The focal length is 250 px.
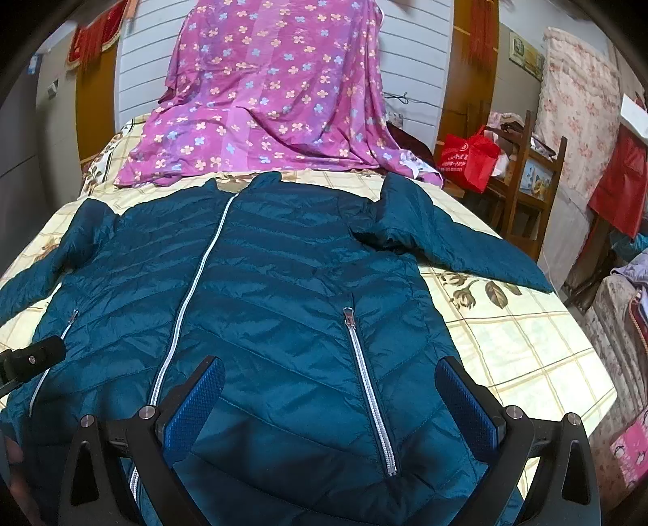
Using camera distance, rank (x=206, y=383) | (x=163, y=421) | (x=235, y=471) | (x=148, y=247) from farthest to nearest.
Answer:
(x=148, y=247) > (x=235, y=471) > (x=206, y=383) > (x=163, y=421)

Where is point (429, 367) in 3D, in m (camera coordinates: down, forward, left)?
(0.073, 0.205, -0.093)

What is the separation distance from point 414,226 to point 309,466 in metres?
0.320

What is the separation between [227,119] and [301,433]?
999mm

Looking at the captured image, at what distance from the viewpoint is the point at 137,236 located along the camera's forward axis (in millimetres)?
342

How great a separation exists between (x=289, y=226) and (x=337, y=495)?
1.192ft

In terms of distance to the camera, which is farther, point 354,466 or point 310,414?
point 310,414

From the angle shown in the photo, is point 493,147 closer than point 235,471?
No

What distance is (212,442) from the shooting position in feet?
0.449

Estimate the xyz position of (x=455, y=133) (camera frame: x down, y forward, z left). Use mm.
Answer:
(-866, 1076, -725)

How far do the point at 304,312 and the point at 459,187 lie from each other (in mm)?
1135

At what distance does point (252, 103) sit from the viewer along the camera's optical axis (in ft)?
2.620

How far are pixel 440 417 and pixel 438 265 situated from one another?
26.5 cm

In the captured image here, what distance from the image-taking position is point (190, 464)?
0.119 metres

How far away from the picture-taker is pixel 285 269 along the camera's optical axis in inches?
11.55

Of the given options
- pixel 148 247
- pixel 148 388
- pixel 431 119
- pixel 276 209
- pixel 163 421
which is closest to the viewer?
pixel 163 421

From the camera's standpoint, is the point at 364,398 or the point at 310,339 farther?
the point at 310,339

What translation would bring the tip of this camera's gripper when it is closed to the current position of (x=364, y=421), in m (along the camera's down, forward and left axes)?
(0.063, 0.037, -0.027)

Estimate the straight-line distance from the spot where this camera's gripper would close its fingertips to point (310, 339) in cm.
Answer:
9.1

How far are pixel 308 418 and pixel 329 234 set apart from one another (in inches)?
10.97

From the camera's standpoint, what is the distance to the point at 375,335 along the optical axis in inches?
9.03

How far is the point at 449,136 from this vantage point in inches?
42.18

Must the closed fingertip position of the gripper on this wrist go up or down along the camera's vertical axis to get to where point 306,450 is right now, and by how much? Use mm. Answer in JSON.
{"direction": "down", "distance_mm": 75}

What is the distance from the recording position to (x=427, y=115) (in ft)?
3.348

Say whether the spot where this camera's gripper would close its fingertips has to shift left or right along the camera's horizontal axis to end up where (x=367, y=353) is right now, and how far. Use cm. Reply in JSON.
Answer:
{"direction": "right", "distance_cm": 3.6}

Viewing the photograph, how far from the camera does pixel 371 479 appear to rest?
0.426ft

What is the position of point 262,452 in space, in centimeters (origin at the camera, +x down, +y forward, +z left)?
(11.2, 13.9, 4.3)
